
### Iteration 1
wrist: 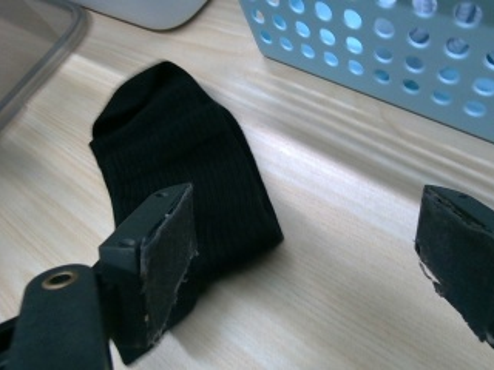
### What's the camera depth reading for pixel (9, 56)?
Pixel (9, 56) sits 31.7 cm from the camera.


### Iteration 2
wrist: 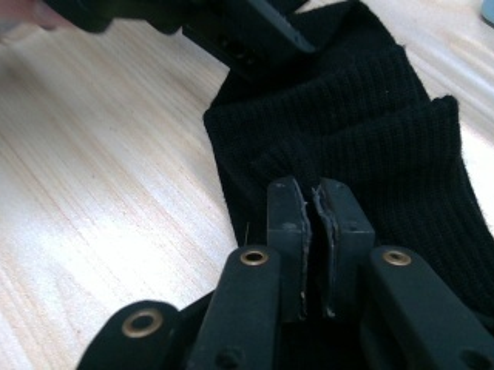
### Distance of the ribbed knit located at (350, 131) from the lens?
Looking through the camera, the ribbed knit located at (350, 131) is about 9.7 cm away.

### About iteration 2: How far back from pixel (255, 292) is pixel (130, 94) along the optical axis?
The depth of pixel (130, 94) minus the depth of pixel (255, 292) comes out to 8.9 cm.

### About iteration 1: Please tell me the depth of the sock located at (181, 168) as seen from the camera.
The camera is separated from the sock located at (181, 168) by 19.9 cm.

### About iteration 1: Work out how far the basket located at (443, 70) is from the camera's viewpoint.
Measured from the camera, the basket located at (443, 70) is 13.4 cm away.

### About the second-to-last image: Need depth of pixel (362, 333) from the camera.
The camera's distance to pixel (362, 333) comes out to 14.1 cm.

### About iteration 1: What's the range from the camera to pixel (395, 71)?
Measured from the camera, pixel (395, 71) is 15.3 cm away.

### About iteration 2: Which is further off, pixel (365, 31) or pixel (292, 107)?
When pixel (365, 31) and pixel (292, 107) are compared by camera distance, the farther is pixel (365, 31).

